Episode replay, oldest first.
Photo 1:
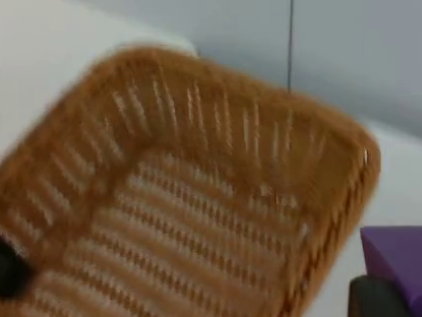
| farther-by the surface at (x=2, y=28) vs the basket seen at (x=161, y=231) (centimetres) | 25 |
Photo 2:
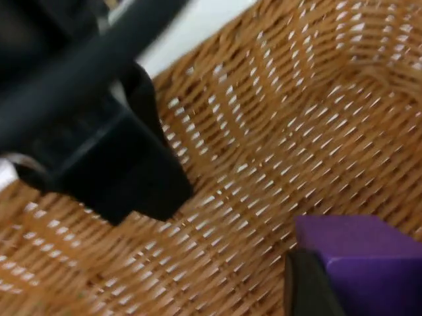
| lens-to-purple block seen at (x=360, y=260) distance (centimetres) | 11 |
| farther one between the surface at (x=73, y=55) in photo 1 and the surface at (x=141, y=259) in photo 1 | surface at (x=73, y=55) in photo 1 |
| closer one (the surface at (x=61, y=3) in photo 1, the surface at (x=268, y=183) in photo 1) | surface at (x=268, y=183) in photo 1 |
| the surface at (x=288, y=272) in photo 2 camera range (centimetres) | 11 |
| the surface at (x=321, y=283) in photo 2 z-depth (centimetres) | 9 |
